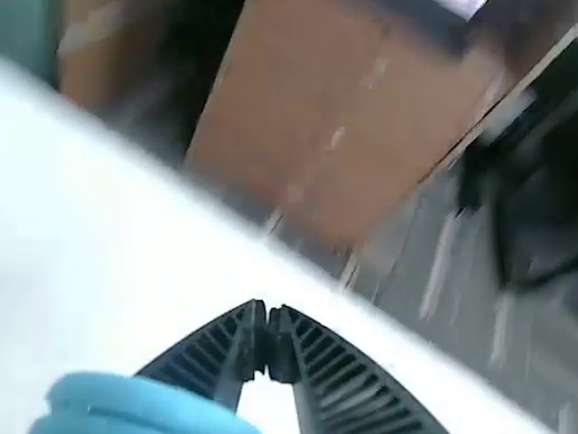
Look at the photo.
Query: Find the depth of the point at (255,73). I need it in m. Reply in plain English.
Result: The estimated depth of the point at (255,73) from the camera is 1.28 meters.
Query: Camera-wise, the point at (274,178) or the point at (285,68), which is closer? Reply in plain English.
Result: Between the point at (285,68) and the point at (274,178), the nearer to the camera turns out to be the point at (285,68).
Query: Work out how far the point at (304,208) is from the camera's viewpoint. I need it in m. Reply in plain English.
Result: The point at (304,208) has a depth from the camera of 1.52 meters.
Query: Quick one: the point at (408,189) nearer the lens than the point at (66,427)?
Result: No
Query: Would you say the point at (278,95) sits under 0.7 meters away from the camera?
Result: No
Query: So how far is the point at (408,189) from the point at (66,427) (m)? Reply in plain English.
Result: As the crow flies, the point at (408,189) to the point at (66,427) is 1.32 meters.
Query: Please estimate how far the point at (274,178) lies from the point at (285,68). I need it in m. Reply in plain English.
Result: The point at (274,178) and the point at (285,68) are 0.34 meters apart.
